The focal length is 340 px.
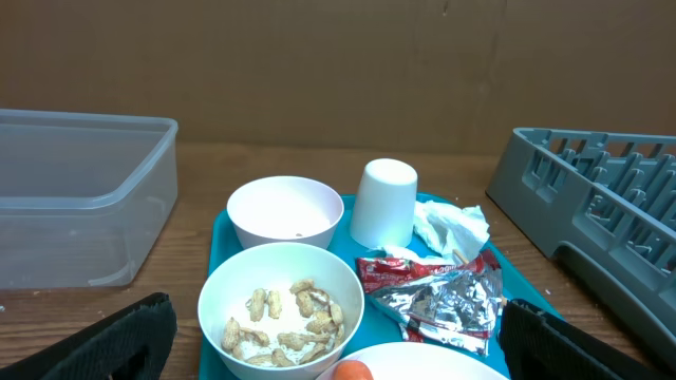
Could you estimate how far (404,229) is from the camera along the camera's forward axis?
0.373 metres

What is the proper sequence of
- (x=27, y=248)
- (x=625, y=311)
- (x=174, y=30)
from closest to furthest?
(x=27, y=248) < (x=625, y=311) < (x=174, y=30)

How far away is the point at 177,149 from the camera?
22.21 inches

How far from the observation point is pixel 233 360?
0.676 ft

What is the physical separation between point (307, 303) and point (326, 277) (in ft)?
0.088

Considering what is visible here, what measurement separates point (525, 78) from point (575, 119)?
0.150 metres

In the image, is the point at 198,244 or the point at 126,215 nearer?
the point at 126,215

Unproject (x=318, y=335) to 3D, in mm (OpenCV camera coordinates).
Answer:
(-16, 110, 262)

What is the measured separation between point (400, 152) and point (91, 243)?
0.498 metres

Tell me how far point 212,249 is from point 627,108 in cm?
78.3

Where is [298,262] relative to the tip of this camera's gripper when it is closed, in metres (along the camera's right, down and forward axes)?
(-0.035, 0.029, 0.206)

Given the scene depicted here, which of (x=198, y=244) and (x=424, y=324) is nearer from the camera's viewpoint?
(x=424, y=324)

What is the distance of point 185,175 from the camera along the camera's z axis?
491 millimetres

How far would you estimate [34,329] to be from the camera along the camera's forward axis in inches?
10.25

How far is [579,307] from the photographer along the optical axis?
33.9 cm

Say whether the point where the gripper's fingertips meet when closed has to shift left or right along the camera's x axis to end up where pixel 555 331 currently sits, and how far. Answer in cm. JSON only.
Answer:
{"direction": "right", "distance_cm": 4.8}

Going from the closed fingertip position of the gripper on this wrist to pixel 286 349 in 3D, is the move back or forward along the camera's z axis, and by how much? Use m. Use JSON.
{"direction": "forward", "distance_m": 0.154}

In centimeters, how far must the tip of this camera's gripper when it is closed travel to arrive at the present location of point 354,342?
20.2

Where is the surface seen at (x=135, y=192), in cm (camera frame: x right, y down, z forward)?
(-16.4, 0.1, 27.4)

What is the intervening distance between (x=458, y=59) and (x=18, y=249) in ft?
1.984

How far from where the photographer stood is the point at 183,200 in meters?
0.436

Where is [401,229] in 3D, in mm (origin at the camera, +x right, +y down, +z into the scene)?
(68, 42, 372)

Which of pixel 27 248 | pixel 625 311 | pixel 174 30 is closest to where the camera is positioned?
pixel 27 248

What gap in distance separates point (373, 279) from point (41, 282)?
28.4 centimetres

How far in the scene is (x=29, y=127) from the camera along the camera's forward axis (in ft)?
1.231

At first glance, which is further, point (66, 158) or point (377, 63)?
point (377, 63)

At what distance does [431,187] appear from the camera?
533 mm
